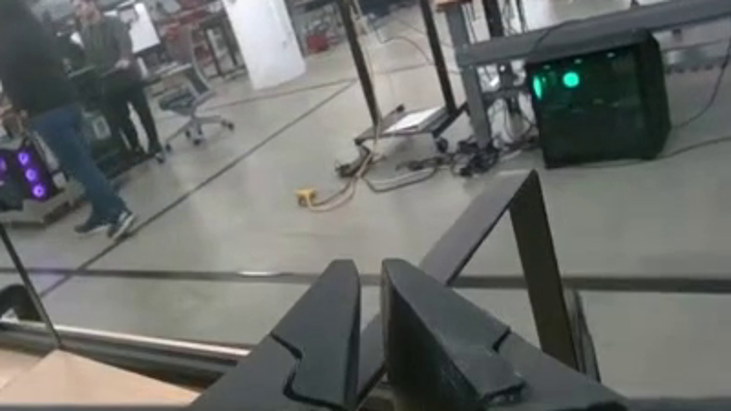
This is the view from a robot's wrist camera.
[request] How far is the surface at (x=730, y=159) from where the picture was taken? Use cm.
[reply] About 223.8 cm
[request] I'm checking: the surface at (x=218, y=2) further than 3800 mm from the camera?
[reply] Yes
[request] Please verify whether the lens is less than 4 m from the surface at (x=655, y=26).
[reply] Yes
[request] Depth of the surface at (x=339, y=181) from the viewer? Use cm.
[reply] About 320.6 cm
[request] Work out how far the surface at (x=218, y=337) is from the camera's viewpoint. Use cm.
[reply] About 213.2 cm
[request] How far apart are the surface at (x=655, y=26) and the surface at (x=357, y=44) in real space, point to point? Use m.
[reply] About 1.503 m
